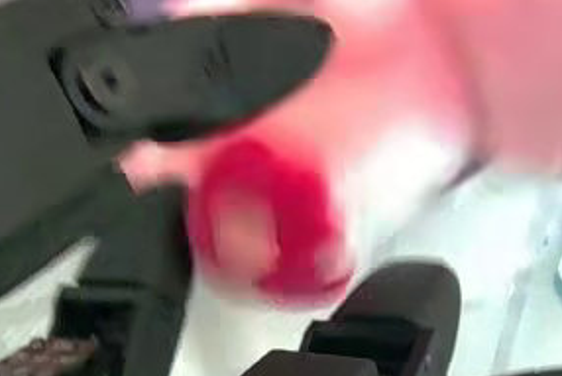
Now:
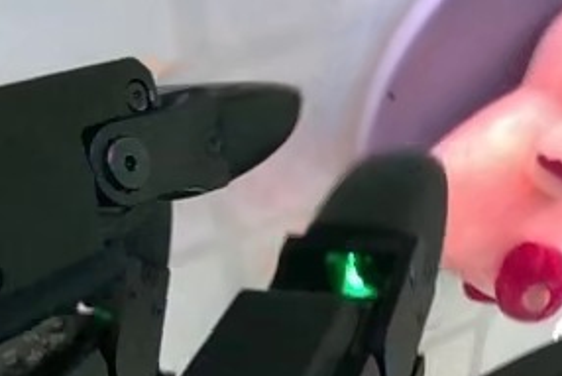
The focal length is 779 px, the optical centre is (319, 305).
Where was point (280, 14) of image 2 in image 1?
out of view
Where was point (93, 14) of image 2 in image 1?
out of view
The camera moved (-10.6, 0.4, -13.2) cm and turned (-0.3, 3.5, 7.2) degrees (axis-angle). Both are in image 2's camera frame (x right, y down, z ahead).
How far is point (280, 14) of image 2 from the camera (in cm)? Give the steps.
Match in image 1: out of view, so can't triangulate
Depth ≈ 30.2 cm
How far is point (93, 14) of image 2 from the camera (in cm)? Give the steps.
Match in image 1: out of view, so can't triangulate
Depth ≈ 26.1 cm
